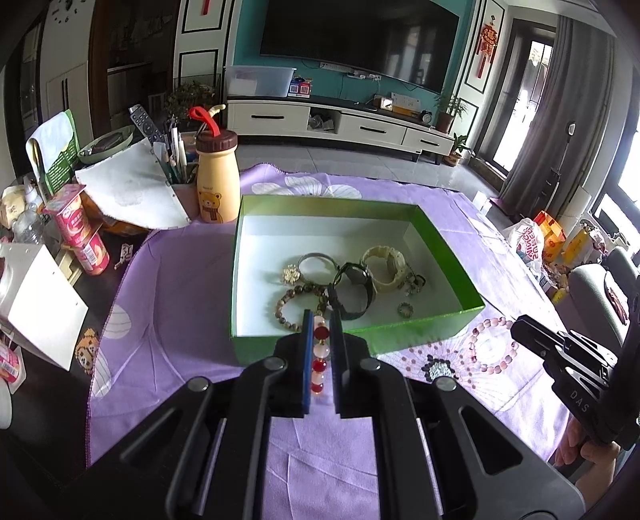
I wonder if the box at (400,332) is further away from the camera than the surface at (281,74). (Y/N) N
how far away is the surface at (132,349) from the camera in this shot roughly 199 millimeters
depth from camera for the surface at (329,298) roughly 293 millimeters
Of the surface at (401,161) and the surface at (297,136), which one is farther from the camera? the surface at (401,161)
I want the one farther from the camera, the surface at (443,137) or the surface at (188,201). the surface at (443,137)
